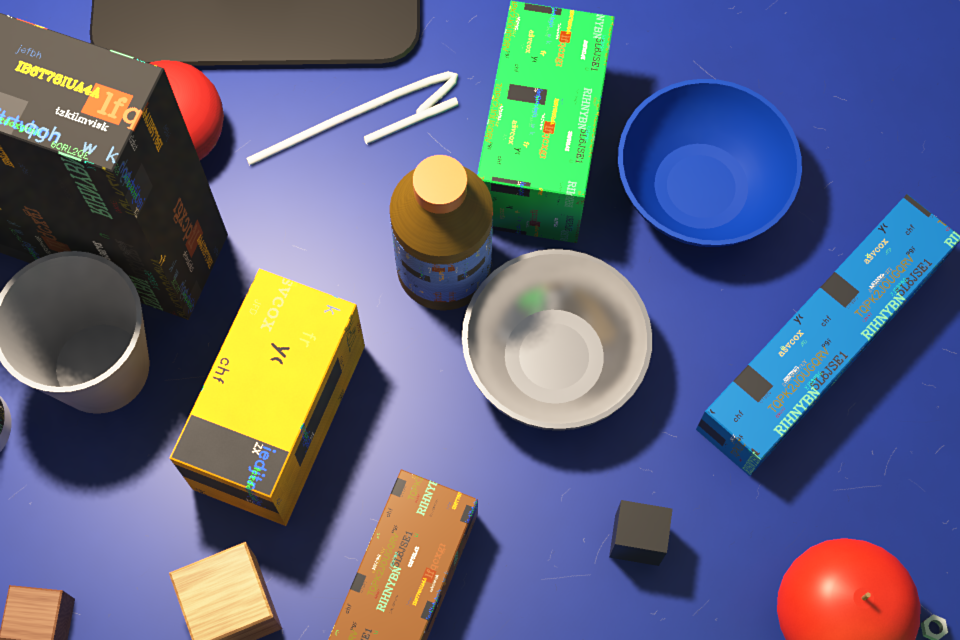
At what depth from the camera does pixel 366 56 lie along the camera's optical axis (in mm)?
1003

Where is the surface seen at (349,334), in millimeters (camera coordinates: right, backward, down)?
(-76, -885, 8)

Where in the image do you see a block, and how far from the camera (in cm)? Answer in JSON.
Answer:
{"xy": [225, 597], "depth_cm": 84.5}

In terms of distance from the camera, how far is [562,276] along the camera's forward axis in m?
0.939

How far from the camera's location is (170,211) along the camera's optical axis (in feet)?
2.785

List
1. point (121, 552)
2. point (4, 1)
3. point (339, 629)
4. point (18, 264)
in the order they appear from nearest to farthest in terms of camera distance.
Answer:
point (339, 629), point (121, 552), point (18, 264), point (4, 1)

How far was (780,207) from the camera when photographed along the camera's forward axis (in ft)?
3.085

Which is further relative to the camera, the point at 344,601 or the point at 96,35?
the point at 96,35

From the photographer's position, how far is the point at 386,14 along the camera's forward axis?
101.4 cm

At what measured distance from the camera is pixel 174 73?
940 millimetres

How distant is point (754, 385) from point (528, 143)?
19.7cm

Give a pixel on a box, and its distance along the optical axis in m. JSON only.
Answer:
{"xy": [827, 334], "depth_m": 0.905}

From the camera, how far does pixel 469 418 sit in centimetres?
92.9

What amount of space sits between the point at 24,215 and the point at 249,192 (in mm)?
159

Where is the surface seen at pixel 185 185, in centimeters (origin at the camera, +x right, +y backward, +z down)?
(-16.7, -85.9, -7.6)

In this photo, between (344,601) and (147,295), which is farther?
(147,295)

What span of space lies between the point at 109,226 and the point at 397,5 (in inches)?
11.24

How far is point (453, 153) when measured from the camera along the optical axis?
0.990 meters

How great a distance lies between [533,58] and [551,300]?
15.0cm
